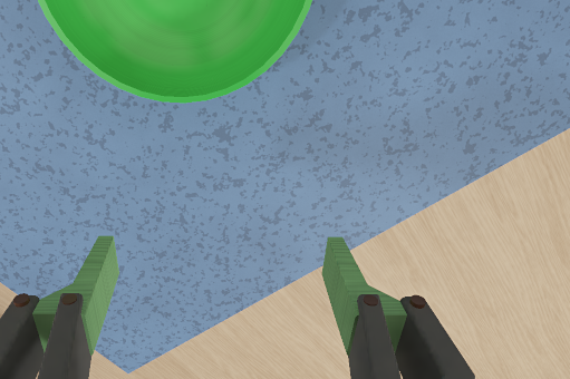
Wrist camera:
Prompt: how far forward must the claw go to be level with the point at 34,200
1. 30 millimeters
2. 103 millimeters
3. 17 millimeters
4. 56 millimeters
Response: 2.

Prompt: Are my fingertips within 290 millimeters of the point at 359,75?
1. Yes
2. No
Response: 1.

Prompt: How should I move, left or right, to get my gripper in line with the point at 34,200?
1. right
2. left
Response: 2.

